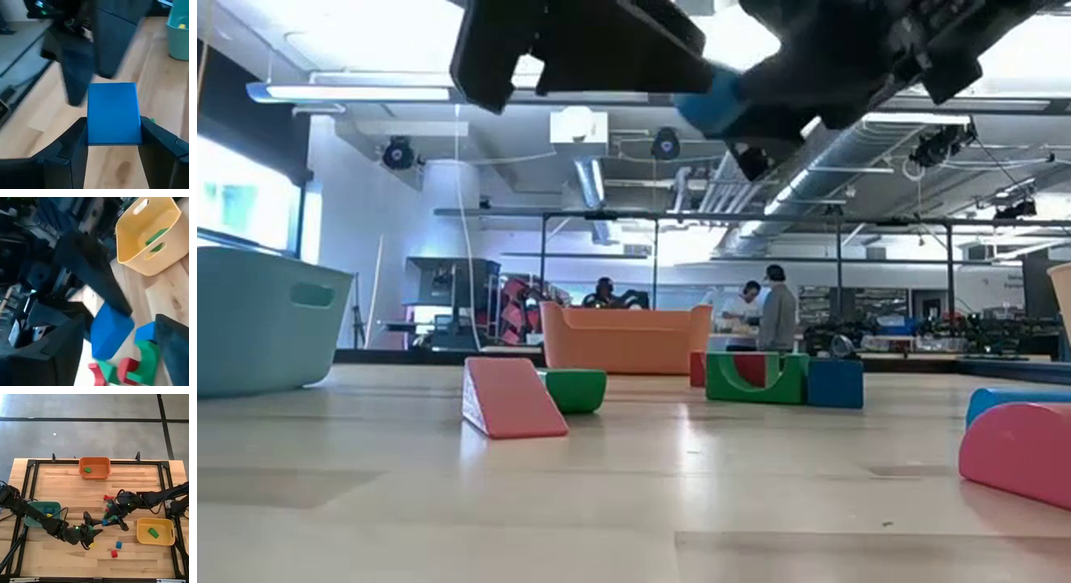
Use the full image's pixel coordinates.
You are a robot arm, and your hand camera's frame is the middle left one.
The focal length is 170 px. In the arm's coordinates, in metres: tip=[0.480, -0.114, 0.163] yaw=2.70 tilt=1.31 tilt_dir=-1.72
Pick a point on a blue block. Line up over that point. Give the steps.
Blue block: at (110, 330)
Going straight down, the gripper lands at: (123, 323)
Error right in the picture ≈ -0.008 m
Error up in the picture ≈ -0.003 m
Picture right, in the arm's axes = (cos(yaw), sin(yaw)) = (cos(2.70), sin(2.70)) = (-0.904, 0.427)
Picture up, in the arm's axes = (-sin(yaw), cos(yaw)) = (-0.427, -0.904)
Move = error right · picture right + error up · picture up = -0.008 · (-0.904, 0.427) + (-0.003) · (-0.427, -0.904) = (0.009, -0.001) m
Target = tip + move = (0.480, -0.114) + (0.009, -0.001) = (0.489, -0.115) m
Distance to move = √(0.009² + (-0.001)²) = 0.009 m
Already lined up (within 0.02 m)? 0.009 < 0.02, so yes
